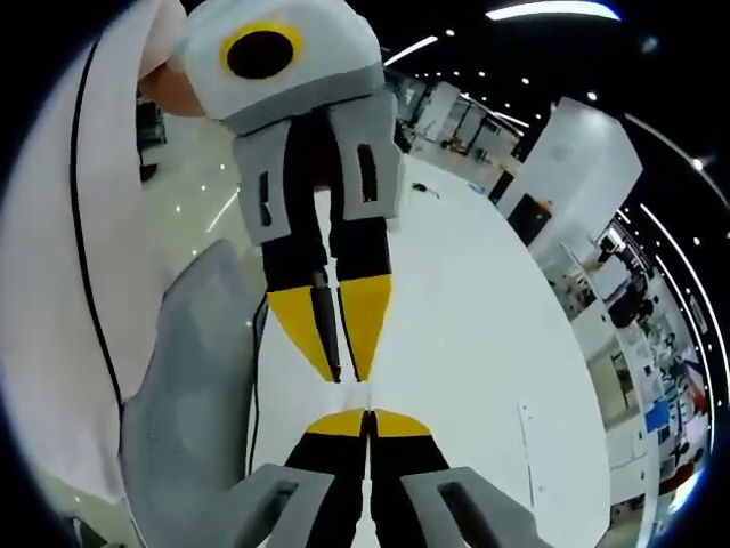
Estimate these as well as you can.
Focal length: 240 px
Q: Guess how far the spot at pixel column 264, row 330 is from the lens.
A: 15.3 inches
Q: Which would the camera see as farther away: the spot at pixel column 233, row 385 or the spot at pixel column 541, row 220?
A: the spot at pixel column 541, row 220
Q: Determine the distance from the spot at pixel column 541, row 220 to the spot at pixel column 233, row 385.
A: 113.7 inches
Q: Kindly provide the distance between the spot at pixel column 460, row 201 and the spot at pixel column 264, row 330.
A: 46.5 inches
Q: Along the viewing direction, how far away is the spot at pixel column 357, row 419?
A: 3.5 inches
